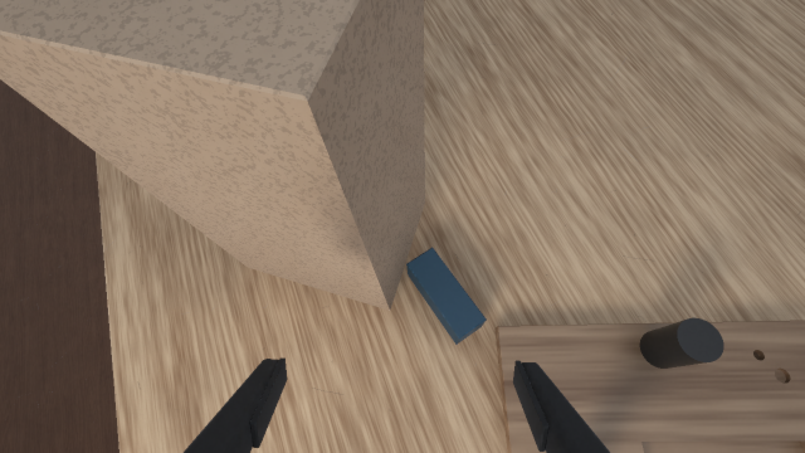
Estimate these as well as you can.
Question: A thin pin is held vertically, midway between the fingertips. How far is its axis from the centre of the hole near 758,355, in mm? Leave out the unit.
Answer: 225

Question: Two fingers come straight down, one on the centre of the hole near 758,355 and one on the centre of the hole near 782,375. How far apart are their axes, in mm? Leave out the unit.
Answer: 16

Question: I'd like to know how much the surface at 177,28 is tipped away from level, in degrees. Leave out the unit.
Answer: 0

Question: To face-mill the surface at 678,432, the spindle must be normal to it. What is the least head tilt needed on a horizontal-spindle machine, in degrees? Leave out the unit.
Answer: 90

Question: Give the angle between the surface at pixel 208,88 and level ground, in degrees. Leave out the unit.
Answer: 90

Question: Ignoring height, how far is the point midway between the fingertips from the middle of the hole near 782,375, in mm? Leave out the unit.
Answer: 234

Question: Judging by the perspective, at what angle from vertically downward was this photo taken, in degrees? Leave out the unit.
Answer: 24

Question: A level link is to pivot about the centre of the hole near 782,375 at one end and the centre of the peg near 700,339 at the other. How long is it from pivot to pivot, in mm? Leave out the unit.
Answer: 73

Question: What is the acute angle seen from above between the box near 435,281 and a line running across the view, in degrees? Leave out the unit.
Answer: 57

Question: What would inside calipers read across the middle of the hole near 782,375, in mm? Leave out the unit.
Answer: 9

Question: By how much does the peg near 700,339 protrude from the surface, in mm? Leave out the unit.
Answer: 43

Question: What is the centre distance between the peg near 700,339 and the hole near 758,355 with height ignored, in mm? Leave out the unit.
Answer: 62

